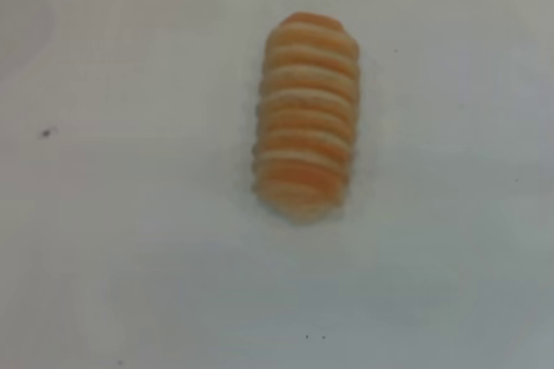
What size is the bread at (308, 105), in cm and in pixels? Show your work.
True span ≈ 14.4 cm
Edge pixels: (297, 221), (317, 13)
Apparent span = √((317 - 297)² + (221 - 13)²) = 209 px
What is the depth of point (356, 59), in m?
0.509
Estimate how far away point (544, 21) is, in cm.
56.0
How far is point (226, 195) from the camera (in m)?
0.489
